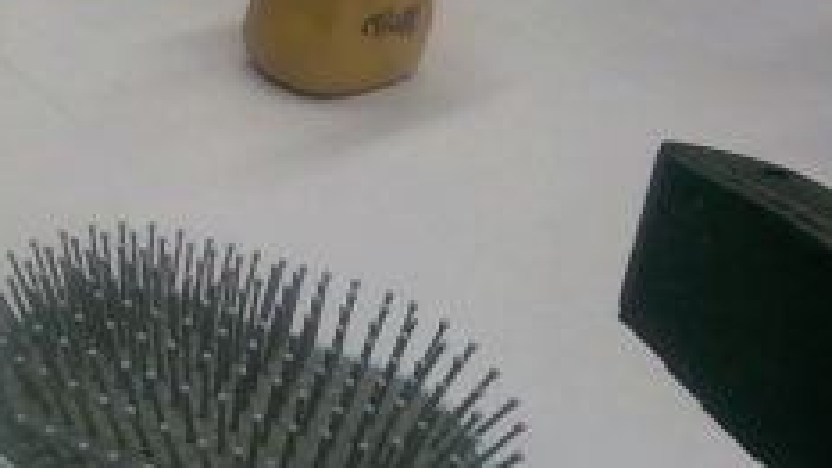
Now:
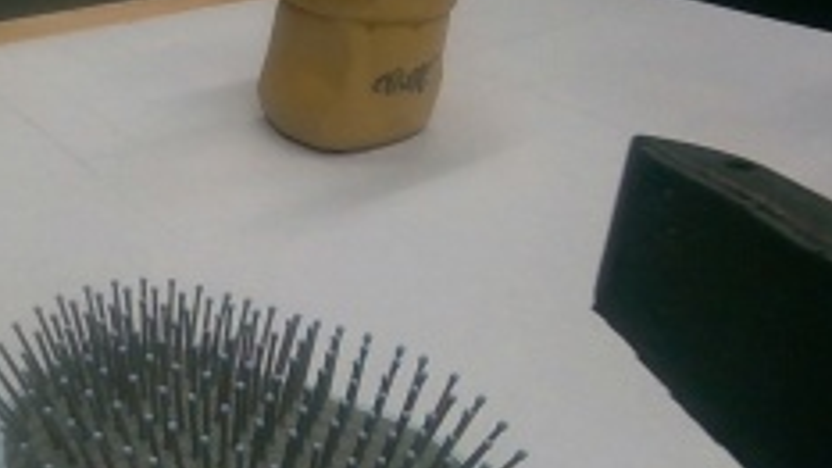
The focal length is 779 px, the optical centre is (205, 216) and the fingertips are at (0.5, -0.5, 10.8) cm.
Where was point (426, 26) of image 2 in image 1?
out of view
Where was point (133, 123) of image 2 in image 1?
[115, 66]
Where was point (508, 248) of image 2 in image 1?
[499, 194]
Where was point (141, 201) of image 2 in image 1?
[120, 145]
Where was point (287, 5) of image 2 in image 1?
out of view
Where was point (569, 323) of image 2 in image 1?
[561, 270]
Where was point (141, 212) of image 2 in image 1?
[120, 156]
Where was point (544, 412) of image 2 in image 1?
[536, 359]
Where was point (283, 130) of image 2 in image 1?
[269, 74]
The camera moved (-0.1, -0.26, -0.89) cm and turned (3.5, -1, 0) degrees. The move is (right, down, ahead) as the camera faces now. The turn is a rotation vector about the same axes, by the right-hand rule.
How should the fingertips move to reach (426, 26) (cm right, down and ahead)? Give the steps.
Match in image 1: out of view, so can't triangulate
Depth ≈ 32.7 cm
Right of the camera = (x − centre x) × depth ÷ focal length = (426 − 205) × 32.7 ÷ 779 = 9.3 cm
Down from the camera = (y − centre y) × depth ÷ focal length = (26 − 216) × 32.7 ÷ 779 = -8.0 cm
Offset = (right, down, depth) − fingertips = (9.3, -8.0, 32.7) − (0.5, -0.5, 10.8) = (8.8, -7.5, 21.9) cm
Between the fingers? no
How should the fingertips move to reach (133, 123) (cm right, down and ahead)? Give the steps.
Match in image 1: (115, 66)
Lens distortion: small
With the camera's turn undone = (115, 66) rotated by (-3.5, 1, 0) degrees = (130, 115)
Disparity in y = 115 − 123 = -8 px, too small to triangulate
Depth ≈ 36.5 cm
Right of the camera = (x − centre x) × depth ÷ focal length = (133 − 205) × 36.5 ÷ 779 = -3.4 cm
Down from the camera = (y − centre y) × depth ÷ focal length = (123 − 216) × 36.5 ÷ 779 = -4.4 cm
Offset = (right, down, depth) − fingertips = (-3.4, -4.4, 36.5) − (0.5, -0.5, 10.8) = (-3.9, -3.9, 25.7) cm
Between the fingers? no
